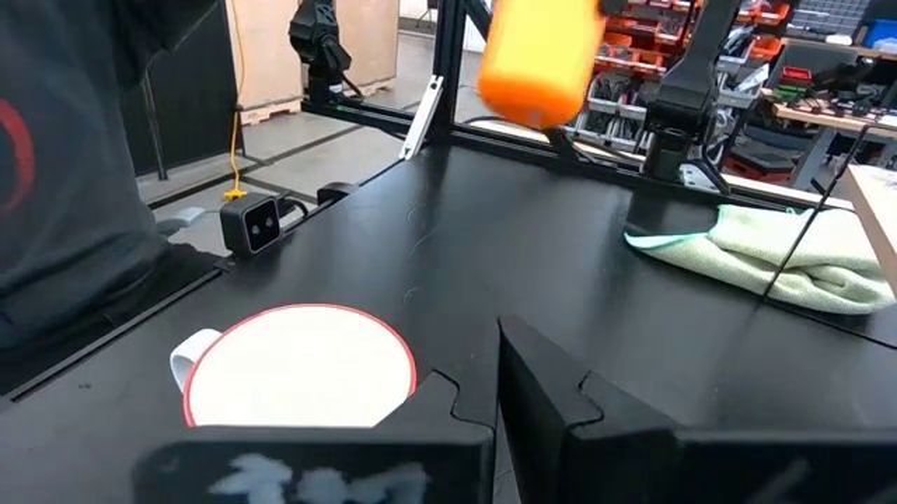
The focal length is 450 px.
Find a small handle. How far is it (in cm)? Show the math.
Position in the image: (182, 354)
Opposite edges: (173, 377), (205, 329)
Size in pixels = sqrt((205 - 173)^2 + (377 - 329)^2) = 58 px
Physical size: about 2.6 cm
Depth = focal length * physical size / size in pixels = 450 * 2.6 / 58 = 20.2 cm
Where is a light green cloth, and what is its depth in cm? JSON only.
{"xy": [833, 282], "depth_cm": 45.5}
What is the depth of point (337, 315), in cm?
20.3
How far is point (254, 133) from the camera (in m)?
3.217
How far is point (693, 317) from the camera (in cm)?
41.5
